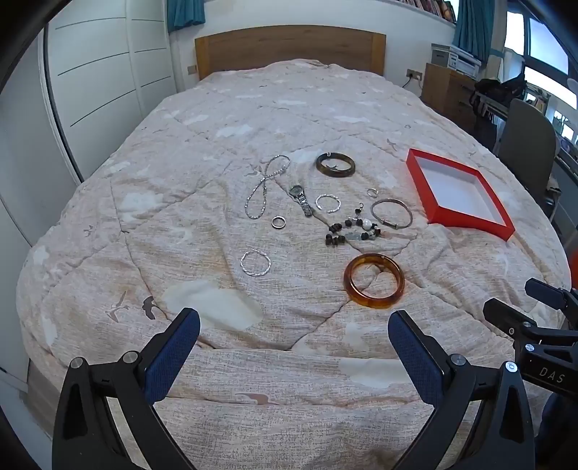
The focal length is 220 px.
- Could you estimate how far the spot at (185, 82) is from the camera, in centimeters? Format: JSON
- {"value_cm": 142.2}
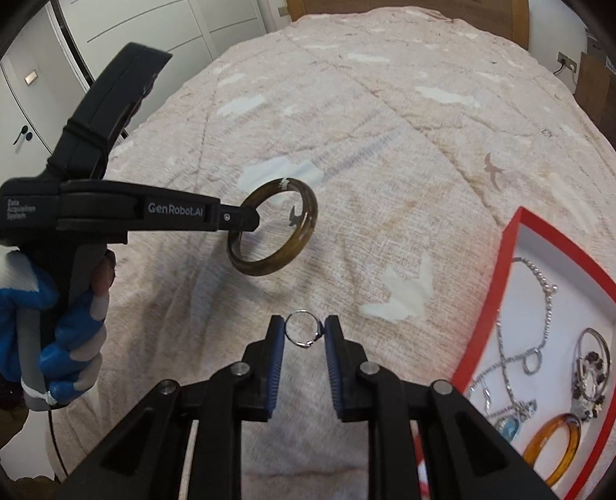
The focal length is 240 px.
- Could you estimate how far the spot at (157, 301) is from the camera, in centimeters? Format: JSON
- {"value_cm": 19.9}
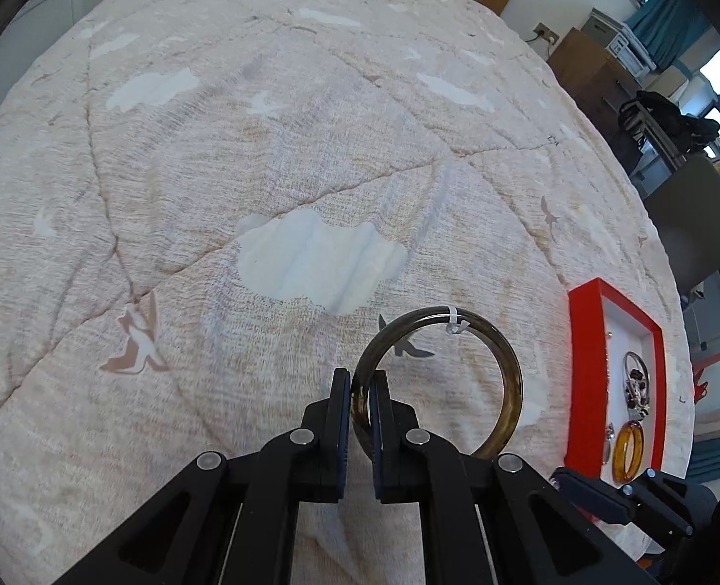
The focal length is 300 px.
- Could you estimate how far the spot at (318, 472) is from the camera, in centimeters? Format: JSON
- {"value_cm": 6.5}
